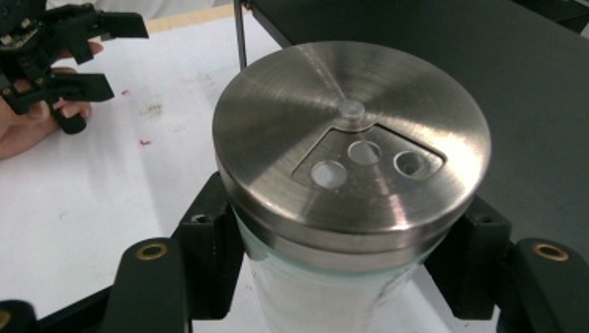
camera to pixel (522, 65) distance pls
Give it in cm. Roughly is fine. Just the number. 22
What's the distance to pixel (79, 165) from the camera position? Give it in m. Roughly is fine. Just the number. 0.34
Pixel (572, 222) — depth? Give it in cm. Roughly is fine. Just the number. 14
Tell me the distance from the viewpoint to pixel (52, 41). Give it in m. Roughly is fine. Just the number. 0.32
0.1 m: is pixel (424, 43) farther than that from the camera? yes
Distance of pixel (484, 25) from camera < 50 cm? yes
